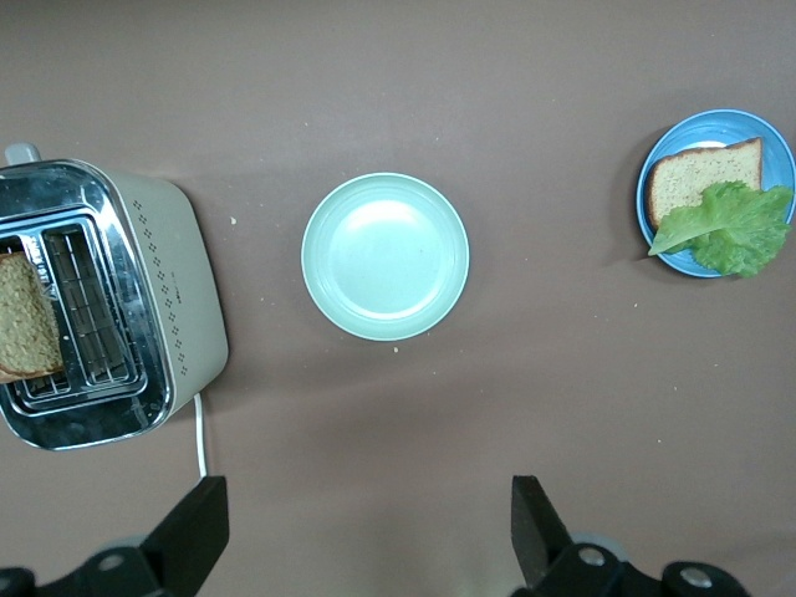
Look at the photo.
Operator: Before the grasp: does the blue plate at column 386, row 251 fit within a 3.2 in grip aperture?
A) Yes
B) No
Robot: B)
Operator: Of the two, the toaster and the blue plate at column 386, row 251, which one is farther back?
A) the toaster
B) the blue plate
Robot: B)
Operator: What's the 3D distance the bread at column 687, row 173 to the blue plate at column 386, row 251?
A) 14.8 in
B) 7.2 in
Robot: A)
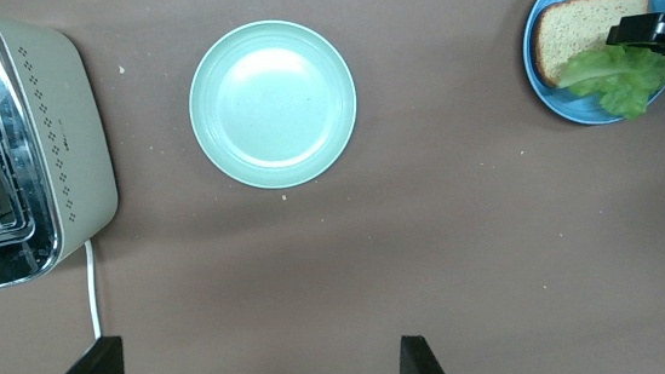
Operator: What's the 3D distance the blue plate at column 271, row 93 to the bread at column 573, row 24?
A) 54.9 in
B) 28.4 in
C) 105.9 in
D) 14.7 in
Robot: D)
